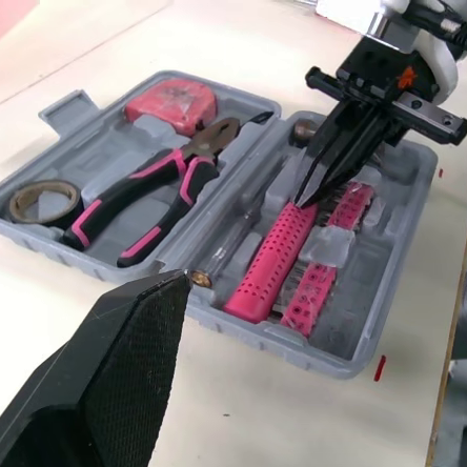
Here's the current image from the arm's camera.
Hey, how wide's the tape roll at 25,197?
Close to 4.3 cm.
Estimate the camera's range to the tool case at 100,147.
Roughly 29.7 cm.
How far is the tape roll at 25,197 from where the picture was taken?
That's 25.9 cm.
